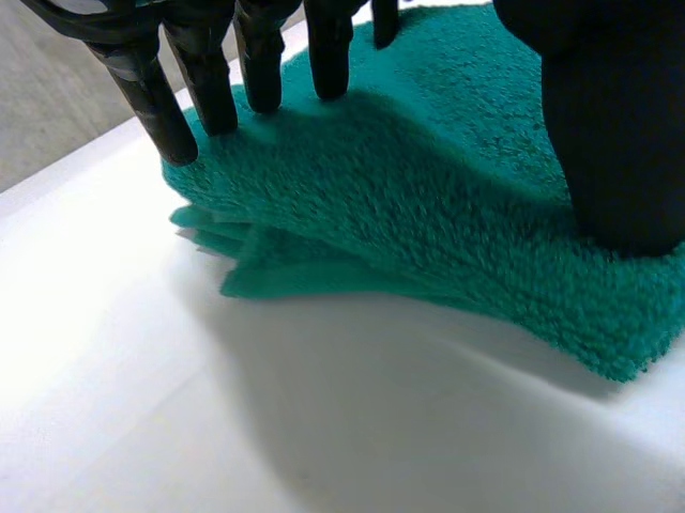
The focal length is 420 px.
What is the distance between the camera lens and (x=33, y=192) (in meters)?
0.42

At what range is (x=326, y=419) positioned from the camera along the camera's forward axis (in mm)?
187

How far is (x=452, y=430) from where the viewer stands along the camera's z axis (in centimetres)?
17.5

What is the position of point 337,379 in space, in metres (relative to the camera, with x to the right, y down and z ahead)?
(-0.003, 0.057, 0.199)

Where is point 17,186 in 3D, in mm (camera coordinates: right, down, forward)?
(-395, -89, 504)

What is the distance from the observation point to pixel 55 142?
0.54m

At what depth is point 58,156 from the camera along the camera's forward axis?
1.787ft

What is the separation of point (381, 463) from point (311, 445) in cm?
3.1

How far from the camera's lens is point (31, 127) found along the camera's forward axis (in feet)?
1.70

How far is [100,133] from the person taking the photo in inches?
22.29

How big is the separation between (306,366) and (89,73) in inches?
21.36

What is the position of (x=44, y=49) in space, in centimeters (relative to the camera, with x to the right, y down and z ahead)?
(-36.3, -25.6, 50.5)

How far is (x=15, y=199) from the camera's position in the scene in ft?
1.42

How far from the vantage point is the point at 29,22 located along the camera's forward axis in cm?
49.0
